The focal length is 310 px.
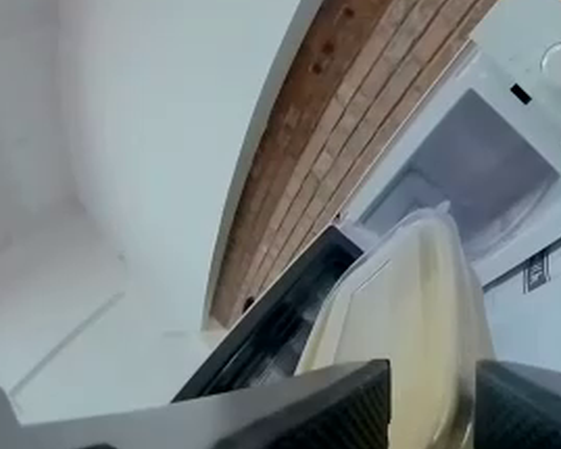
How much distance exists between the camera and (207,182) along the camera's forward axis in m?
1.315

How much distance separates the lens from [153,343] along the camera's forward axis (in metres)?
2.772

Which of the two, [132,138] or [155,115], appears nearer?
[155,115]

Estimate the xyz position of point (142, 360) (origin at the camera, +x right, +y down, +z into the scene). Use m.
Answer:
(-1.181, 1.073, 2.657)

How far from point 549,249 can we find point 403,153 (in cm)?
23.2

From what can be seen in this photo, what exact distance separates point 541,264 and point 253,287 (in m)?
1.753

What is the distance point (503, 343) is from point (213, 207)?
1245 millimetres

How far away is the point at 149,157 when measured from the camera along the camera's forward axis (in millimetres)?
1509

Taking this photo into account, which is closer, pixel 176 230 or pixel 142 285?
pixel 176 230

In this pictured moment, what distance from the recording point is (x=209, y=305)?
2441 mm

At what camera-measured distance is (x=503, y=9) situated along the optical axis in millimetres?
181

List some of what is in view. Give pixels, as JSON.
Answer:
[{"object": "microwave", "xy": [524, 149]}, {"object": "container", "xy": [401, 356]}]

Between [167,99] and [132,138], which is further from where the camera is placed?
[132,138]

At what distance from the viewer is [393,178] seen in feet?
1.283

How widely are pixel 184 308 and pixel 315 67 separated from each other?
2.082 meters

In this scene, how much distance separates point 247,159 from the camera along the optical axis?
1180 mm

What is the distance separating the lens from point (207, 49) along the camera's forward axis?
36.72 inches

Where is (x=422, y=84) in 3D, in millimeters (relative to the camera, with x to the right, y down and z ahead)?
(333, -361, 698)
